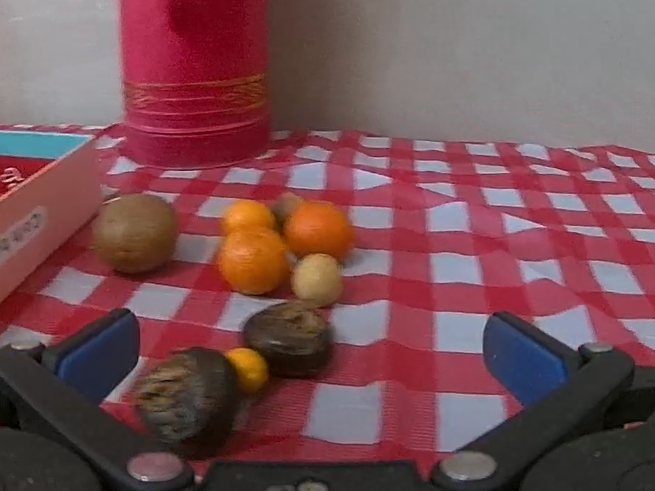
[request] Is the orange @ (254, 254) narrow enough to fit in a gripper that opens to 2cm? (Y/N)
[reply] N
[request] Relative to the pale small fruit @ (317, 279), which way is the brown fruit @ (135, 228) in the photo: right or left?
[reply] left
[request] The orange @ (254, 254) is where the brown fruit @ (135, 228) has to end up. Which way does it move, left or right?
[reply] right
